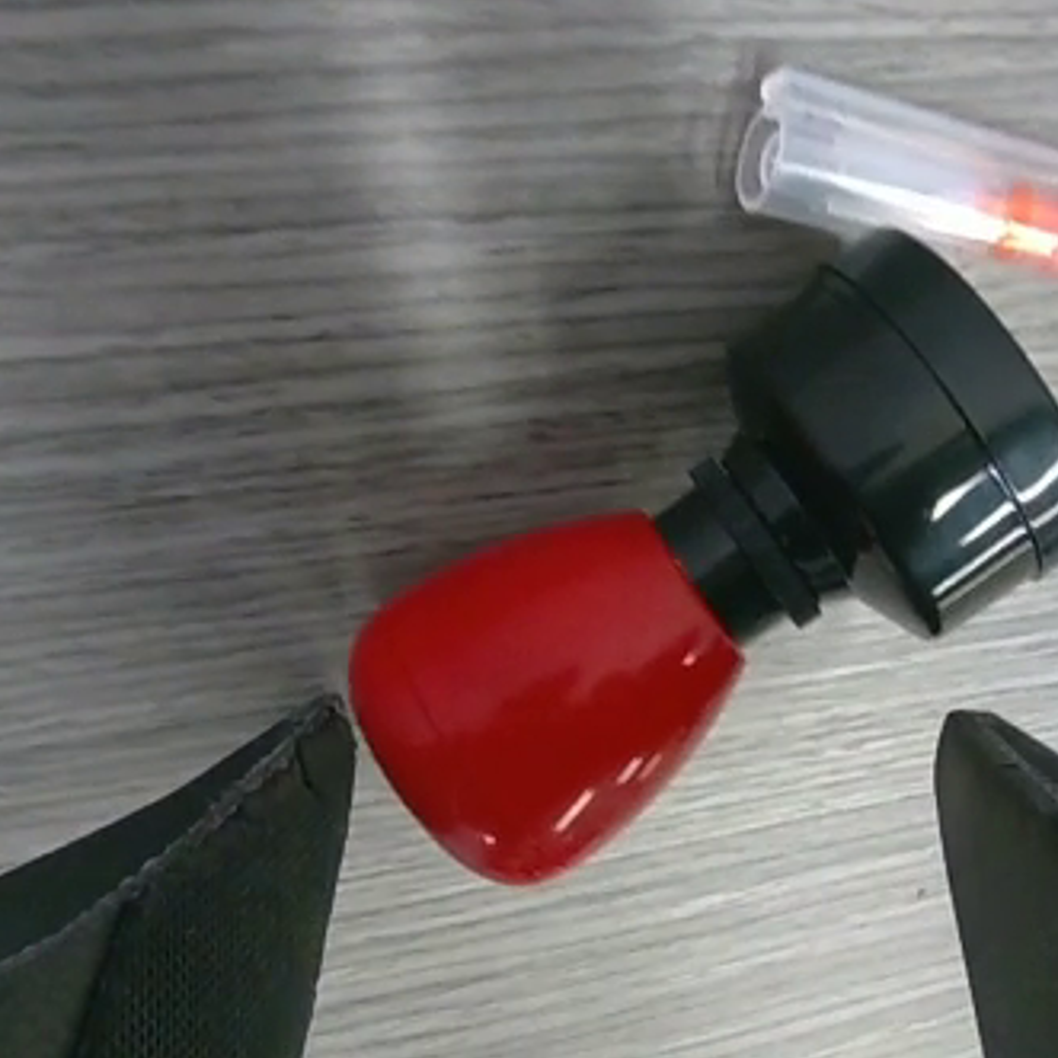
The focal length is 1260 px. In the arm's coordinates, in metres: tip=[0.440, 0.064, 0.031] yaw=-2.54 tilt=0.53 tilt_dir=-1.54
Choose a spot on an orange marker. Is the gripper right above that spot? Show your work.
Orange marker: at (832, 158)
Where the gripper would land: (655, 720)
Error right in the picture: about 0.024 m
Error up in the picture: about 0.063 m
Picture right, in the arm's axes = (cos(yaw), sin(yaw)) = (cos(-2.54), sin(-2.54)) = (-0.824, -0.566)
Picture up, in the arm's axes = (-sin(yaw), cos(yaw)) = (0.566, -0.824)
Move = error right * picture right + error up * picture up = 0.024 * (-0.824, -0.566) + 0.063 * (0.566, -0.824) = (0.016, -0.065) m
Goal = tip + move = (0.440, 0.064) + (0.016, -0.065) = (0.456, -0.001) m
Distance to move = sqrt(0.016^2 + (-0.065)^2) = 0.067 m
Lined up (within 0.02 m)? 0.067 >= 0.02, so no
